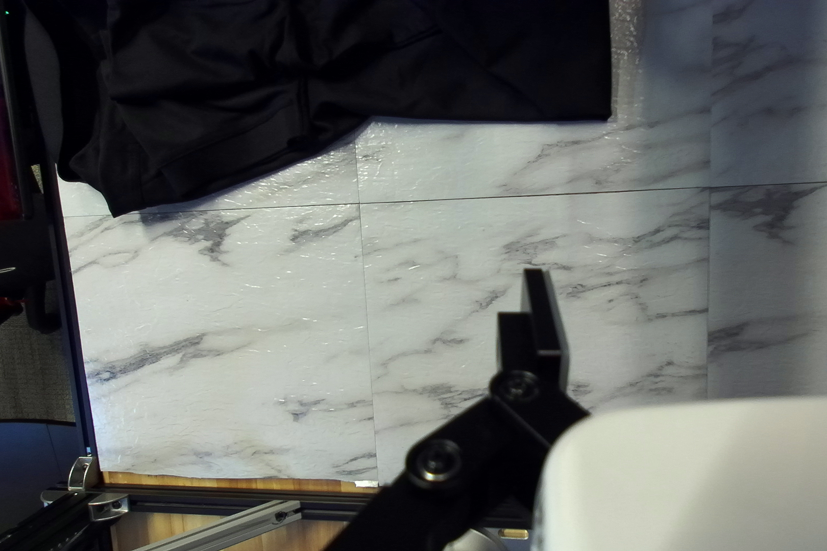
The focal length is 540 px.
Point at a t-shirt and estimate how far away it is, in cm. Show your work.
Position in the image: (406, 67)
Edges: (64, 107), (610, 107)
Span in the image = 610 − 64 = 546 px
Physical span ≈ 48.6 cm
Distance = focal length × physical span / span in the image = 540 × 48.6 / 546 = 48.1 cm
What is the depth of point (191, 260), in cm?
52.2
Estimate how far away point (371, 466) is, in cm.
52.6
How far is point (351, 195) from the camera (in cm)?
49.3
